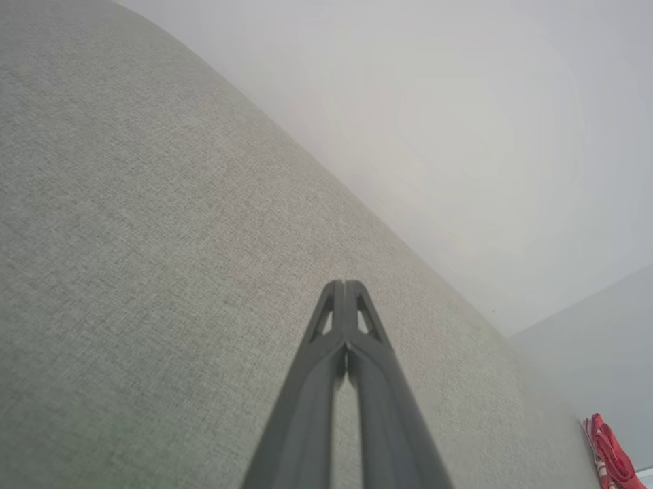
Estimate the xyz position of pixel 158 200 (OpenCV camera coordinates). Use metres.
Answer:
(-0.109, -0.029, 0.223)

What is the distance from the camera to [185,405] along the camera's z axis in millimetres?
167

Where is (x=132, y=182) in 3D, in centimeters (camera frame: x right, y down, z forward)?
(-12.4, -4.0, 22.0)

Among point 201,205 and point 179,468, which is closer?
point 179,468

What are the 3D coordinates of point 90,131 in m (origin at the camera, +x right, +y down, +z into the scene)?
(-0.156, -0.075, 0.224)

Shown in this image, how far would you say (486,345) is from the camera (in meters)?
0.380

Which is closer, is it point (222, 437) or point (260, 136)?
point (222, 437)

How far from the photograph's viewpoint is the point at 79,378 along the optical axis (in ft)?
0.487

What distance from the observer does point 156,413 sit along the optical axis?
0.519 feet

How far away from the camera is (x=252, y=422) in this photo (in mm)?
180

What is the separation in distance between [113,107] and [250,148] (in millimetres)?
115

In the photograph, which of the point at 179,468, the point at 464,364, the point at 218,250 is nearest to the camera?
the point at 179,468

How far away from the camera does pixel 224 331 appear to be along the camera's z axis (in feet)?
0.648

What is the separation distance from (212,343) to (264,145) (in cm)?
22.7

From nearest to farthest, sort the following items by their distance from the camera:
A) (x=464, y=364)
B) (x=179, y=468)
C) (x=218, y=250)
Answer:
1. (x=179, y=468)
2. (x=218, y=250)
3. (x=464, y=364)

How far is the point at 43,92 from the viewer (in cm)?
22.1

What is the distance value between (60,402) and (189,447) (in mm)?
57

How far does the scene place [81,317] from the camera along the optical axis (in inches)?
6.32

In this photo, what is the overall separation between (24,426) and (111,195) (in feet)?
0.411

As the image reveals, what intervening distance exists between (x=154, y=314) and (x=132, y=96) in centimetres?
19.5

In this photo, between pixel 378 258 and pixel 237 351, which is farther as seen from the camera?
pixel 378 258

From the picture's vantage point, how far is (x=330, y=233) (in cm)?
31.7

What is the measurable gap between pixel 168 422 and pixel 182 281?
74 millimetres
